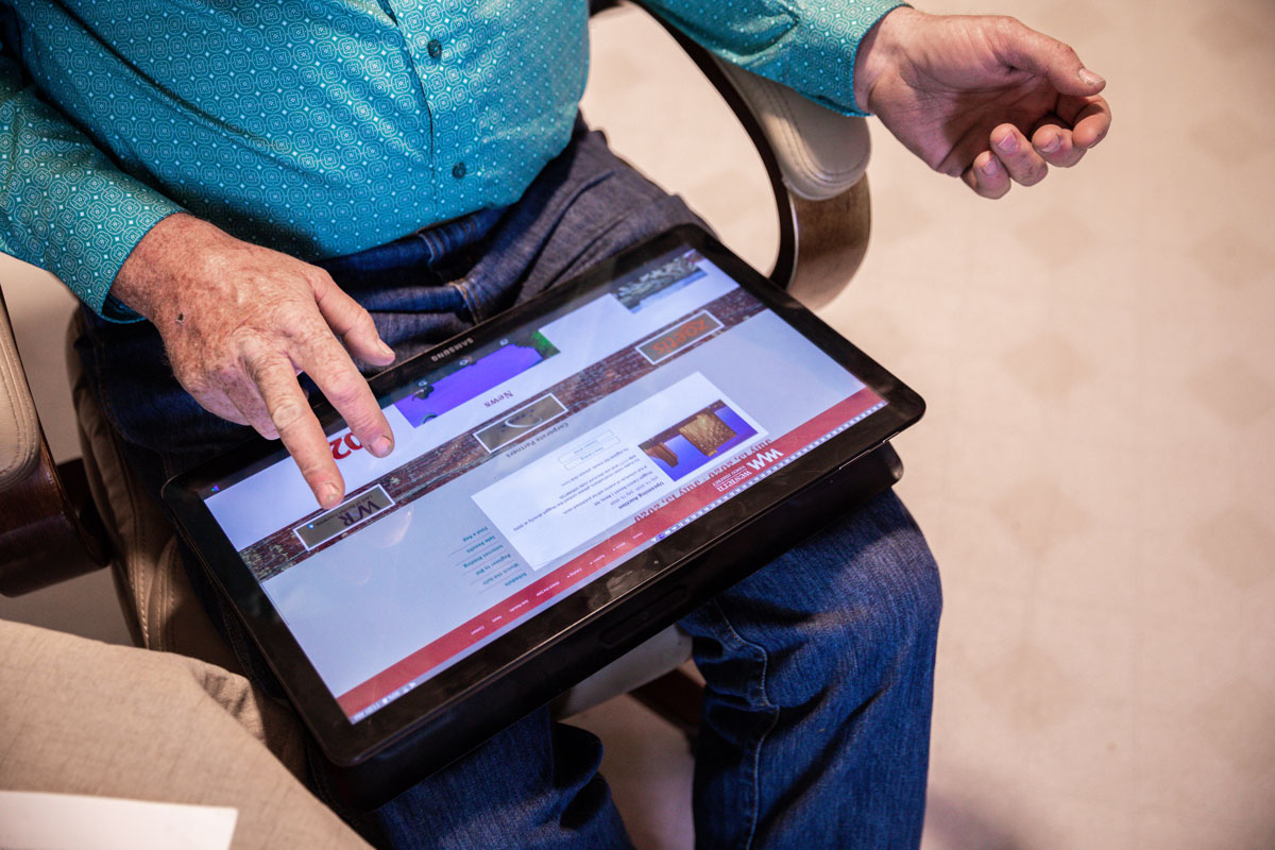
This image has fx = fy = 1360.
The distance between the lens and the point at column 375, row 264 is 100.9 centimeters.
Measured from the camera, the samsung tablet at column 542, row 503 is 84.9 centimeters away.
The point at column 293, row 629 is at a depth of 80.2 centimeters.
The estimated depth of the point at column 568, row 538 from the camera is 83.2 centimeters.
